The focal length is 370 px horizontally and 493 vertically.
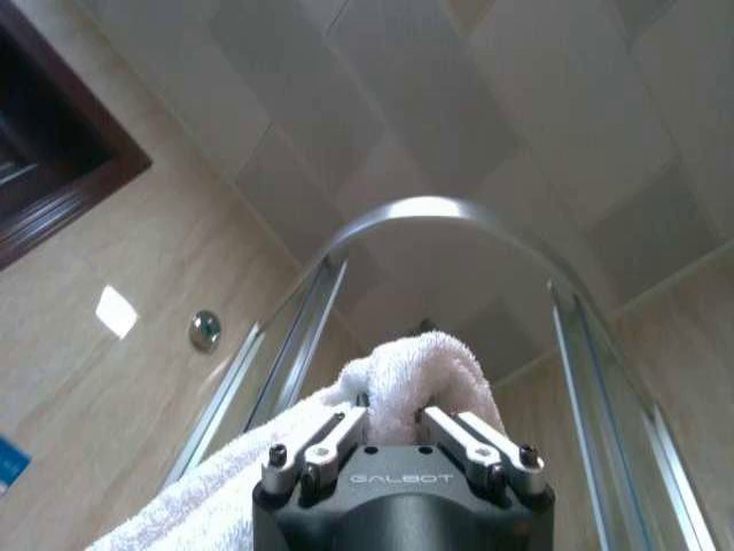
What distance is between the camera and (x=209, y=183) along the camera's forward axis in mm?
1391

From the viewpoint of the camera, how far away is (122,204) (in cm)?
111.5

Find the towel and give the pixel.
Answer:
(419,361)

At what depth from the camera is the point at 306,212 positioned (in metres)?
1.423

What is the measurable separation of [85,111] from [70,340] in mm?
578

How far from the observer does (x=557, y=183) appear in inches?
45.54

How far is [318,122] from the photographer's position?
49.68 inches

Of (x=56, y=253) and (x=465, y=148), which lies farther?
(x=465, y=148)

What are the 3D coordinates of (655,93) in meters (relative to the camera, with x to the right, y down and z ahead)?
(0.771, -0.378, 1.001)

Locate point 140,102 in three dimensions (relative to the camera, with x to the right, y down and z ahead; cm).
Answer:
(-80.8, -47.0, 131.2)

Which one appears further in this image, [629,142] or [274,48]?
[274,48]

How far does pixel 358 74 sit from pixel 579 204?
76.1 centimetres

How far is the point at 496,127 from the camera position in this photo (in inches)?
44.56

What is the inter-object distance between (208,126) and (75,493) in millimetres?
961

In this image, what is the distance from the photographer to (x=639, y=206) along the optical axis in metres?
1.131

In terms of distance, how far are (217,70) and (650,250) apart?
1494 millimetres

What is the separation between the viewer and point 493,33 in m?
1.030

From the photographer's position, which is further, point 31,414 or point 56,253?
point 56,253
